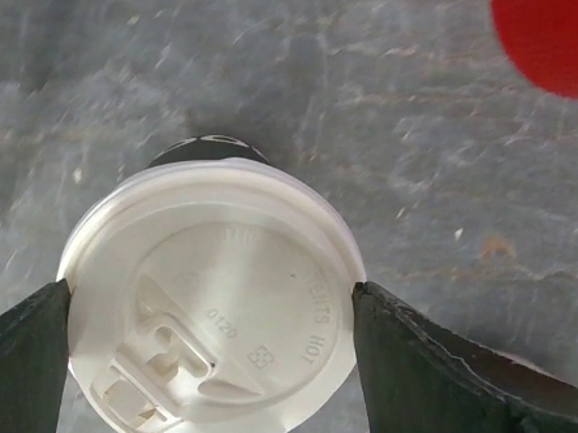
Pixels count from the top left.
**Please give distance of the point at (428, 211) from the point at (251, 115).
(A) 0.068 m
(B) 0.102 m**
B

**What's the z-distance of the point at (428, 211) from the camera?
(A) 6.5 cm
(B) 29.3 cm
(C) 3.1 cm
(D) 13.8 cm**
B

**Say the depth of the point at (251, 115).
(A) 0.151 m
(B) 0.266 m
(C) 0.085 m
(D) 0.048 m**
B

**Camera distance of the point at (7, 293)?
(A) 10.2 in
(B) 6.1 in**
A

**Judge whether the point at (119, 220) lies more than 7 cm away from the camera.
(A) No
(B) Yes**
B

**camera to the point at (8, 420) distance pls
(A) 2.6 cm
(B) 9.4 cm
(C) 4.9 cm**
B

